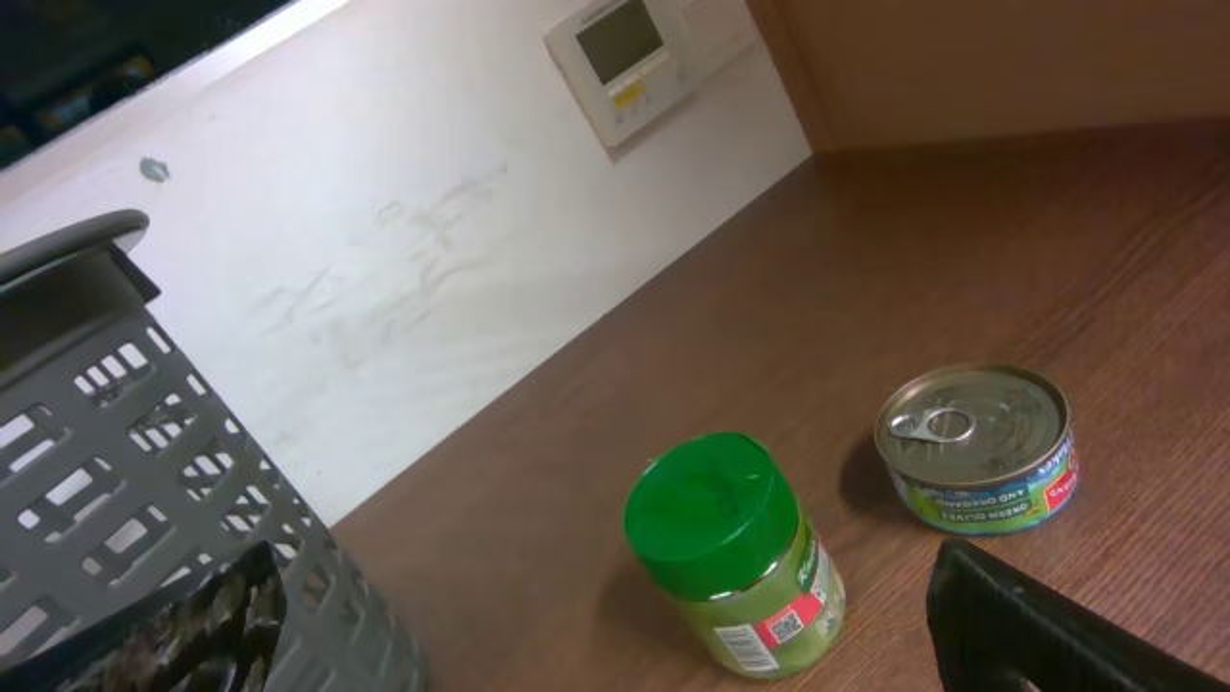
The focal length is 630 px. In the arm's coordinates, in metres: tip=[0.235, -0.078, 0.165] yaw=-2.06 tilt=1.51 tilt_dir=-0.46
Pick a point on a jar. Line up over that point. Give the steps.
Jar: pixel (740, 548)
Spot straight below the gripper: below the picture
Offset right in the picture: about -0.006 m
Offset up in the picture: about 0.095 m
Picture right, in the arm's axes = (cos(yaw), sin(yaw)) = (cos(-2.06), sin(-2.06)) = (-0.470, -0.883)
Picture up, in the arm's axes = (-sin(yaw), cos(yaw)) = (0.883, -0.470)
Move = offset right * picture right + offset up * picture up = -0.006 * (-0.470, -0.883) + 0.095 * (0.883, -0.470) = (0.087, -0.039) m
Goal = tip + move = (0.235, -0.078) + (0.087, -0.039) = (0.322, -0.117) m
Distance to move = sqrt(0.087^2 + (-0.039)^2) = 0.095 m
Lined up to begin with (within 0.02 m)? 0.095 >= 0.02, so no
